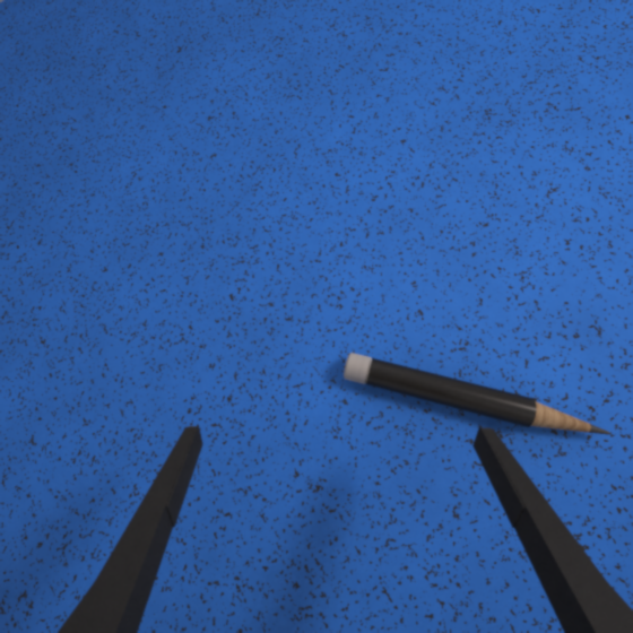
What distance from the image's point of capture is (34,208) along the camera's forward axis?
0.874 feet

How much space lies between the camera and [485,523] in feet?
0.545

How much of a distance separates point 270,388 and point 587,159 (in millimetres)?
244

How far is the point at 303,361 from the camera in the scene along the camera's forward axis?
20.2 cm

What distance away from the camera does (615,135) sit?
8.71 inches

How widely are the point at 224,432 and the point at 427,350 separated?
4.89 inches

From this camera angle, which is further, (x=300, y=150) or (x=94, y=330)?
(x=300, y=150)

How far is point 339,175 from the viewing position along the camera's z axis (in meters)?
0.239

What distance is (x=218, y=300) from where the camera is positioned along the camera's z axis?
22.2cm

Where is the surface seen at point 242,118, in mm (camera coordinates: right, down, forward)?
(-58, -154, 267)

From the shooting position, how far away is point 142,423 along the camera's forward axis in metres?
0.203

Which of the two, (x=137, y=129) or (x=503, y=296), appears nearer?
(x=503, y=296)

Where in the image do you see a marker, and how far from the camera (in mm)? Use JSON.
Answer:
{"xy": [460, 395], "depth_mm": 171}

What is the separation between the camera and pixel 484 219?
215 millimetres

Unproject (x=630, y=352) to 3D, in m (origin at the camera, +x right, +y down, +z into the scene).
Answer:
(0.165, 0.019, 0.181)

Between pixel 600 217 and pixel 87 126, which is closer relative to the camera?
pixel 600 217

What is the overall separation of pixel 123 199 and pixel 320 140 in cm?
15.3

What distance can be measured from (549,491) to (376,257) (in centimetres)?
15.2
